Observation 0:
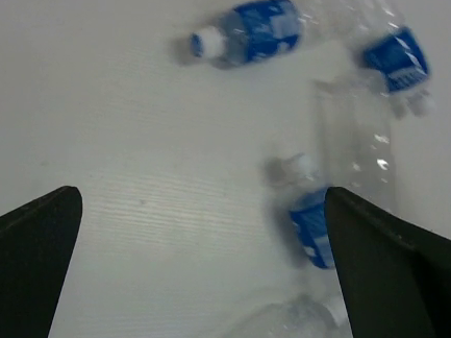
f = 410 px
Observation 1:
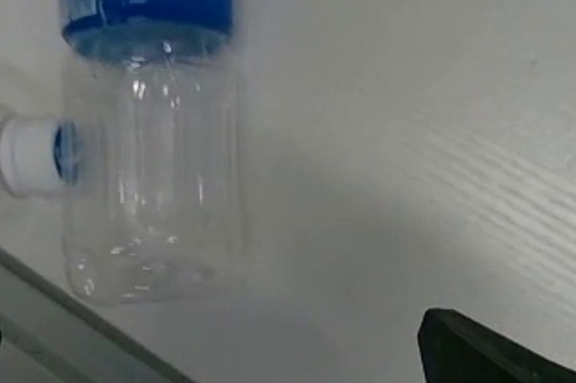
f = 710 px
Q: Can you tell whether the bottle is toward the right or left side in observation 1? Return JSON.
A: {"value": "left"}
